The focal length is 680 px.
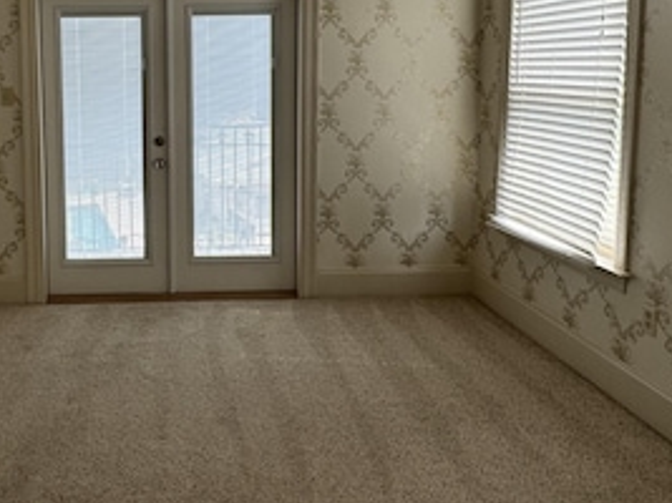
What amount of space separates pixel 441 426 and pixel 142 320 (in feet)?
5.43

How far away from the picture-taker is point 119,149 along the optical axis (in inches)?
152

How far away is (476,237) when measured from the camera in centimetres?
436

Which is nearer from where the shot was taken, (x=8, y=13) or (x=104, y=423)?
(x=104, y=423)

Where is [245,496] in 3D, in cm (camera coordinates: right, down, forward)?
(-32, 76, 238)

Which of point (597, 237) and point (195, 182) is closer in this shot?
point (597, 237)

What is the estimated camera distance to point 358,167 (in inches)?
162

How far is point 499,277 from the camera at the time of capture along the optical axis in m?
4.13

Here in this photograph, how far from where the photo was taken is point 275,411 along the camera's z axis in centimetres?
294

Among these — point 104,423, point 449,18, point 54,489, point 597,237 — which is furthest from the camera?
point 449,18

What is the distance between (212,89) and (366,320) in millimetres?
1548

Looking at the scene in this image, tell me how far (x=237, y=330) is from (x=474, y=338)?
46.7 inches

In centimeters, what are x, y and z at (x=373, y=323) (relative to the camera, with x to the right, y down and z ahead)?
(15, 34, 394)

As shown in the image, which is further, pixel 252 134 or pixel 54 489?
pixel 252 134

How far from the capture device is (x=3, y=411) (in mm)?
2711

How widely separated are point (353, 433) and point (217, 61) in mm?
2157

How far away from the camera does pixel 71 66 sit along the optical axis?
3626mm

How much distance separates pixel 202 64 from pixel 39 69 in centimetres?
95

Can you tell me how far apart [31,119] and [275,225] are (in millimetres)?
1584

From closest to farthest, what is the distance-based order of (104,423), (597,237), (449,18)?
(104,423) < (597,237) < (449,18)

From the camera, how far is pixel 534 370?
11.5ft

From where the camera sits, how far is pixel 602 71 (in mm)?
3065

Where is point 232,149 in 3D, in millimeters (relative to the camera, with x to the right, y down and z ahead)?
(-628, -618, 4015)
